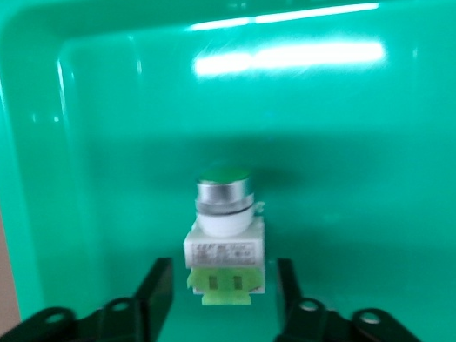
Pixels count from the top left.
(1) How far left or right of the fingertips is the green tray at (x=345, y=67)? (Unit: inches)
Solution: right by 2.3
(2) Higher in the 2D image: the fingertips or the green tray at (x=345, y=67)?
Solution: the green tray at (x=345, y=67)
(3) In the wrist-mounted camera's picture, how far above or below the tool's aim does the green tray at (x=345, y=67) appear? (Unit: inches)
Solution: up by 4.0
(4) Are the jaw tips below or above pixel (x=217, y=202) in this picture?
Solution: below
